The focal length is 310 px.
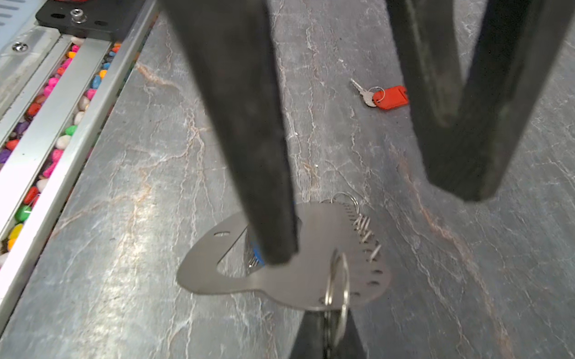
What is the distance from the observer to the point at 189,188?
0.767 feet

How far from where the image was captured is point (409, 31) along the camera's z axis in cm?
6.5

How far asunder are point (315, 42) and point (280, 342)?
0.893ft

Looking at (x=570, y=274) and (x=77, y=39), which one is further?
(x=77, y=39)

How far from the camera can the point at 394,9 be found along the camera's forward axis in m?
0.069

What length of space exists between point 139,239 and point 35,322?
2.28 inches

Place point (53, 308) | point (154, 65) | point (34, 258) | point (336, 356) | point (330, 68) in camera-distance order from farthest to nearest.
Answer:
point (330, 68)
point (154, 65)
point (34, 258)
point (53, 308)
point (336, 356)

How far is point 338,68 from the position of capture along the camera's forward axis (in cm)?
31.4

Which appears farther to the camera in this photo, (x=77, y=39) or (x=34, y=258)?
(x=77, y=39)

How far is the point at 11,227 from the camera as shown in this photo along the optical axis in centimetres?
21.8

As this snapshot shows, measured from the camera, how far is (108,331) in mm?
191

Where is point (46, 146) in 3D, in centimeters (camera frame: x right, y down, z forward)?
(-17.0, -2.4, 24.2)

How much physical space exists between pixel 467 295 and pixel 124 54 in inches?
13.43

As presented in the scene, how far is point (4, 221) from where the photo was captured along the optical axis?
0.216 metres

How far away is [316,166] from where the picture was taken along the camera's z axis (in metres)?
0.253

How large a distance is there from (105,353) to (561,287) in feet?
1.021

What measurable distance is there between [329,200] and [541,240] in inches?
7.29

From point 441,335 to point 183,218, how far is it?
18.7 centimetres

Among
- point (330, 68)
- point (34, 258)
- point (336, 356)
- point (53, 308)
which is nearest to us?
point (336, 356)

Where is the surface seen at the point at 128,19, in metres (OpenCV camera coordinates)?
(-0.150, -0.145, 0.301)

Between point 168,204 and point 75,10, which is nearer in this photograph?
point 168,204

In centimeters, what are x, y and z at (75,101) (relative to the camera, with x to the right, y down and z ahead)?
(-16.6, -6.0, 26.2)

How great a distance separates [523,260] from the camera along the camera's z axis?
0.765 feet
